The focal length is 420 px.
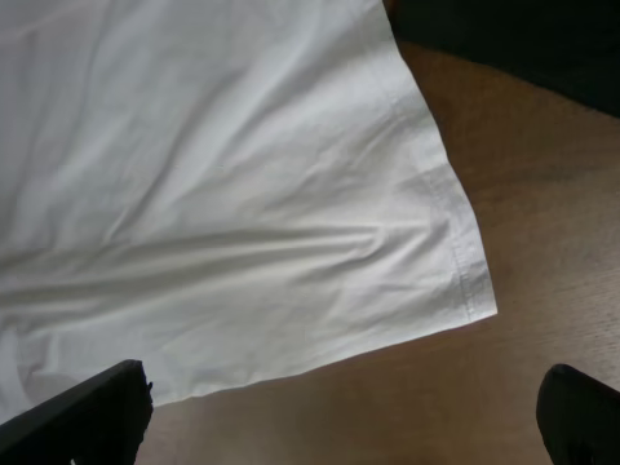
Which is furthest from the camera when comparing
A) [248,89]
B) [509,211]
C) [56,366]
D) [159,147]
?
[56,366]

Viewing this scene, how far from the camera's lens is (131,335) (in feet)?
1.24

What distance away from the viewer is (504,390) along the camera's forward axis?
297mm

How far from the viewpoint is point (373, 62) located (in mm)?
267

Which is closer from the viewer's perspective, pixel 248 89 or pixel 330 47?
pixel 330 47

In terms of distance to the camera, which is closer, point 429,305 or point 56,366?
point 429,305

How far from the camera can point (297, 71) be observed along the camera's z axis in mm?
282

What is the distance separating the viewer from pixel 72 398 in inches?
2.99

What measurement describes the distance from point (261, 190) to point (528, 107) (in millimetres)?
187

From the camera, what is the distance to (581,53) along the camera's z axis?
23.1 centimetres

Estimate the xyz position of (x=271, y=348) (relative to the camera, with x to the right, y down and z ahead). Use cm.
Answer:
(-3.0, 9.3, 34.1)

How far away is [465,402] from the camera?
30.8cm

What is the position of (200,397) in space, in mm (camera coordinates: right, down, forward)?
(-95, 144, 374)

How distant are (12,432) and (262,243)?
0.26 metres

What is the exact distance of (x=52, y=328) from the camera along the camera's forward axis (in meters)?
0.40

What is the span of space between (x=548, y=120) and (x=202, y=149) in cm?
23.6

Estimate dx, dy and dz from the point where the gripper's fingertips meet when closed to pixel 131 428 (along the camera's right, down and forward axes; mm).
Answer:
(-45, 7, -3)

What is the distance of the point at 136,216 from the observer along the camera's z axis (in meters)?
0.34

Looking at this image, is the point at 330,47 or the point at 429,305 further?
the point at 429,305

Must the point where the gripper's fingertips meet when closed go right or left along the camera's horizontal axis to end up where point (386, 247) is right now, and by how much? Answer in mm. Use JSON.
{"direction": "right", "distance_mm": 47}

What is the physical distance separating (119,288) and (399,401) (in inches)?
9.84

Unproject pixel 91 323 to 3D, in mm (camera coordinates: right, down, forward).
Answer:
(-193, 81, 387)

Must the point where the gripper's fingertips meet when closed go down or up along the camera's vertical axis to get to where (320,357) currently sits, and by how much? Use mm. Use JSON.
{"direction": "down", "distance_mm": 64}

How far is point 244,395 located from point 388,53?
0.29m

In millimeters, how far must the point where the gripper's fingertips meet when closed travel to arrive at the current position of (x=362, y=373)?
246

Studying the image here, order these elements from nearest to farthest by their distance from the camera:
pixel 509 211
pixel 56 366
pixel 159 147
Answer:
pixel 509 211 < pixel 159 147 < pixel 56 366

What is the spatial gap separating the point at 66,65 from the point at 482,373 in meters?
0.39
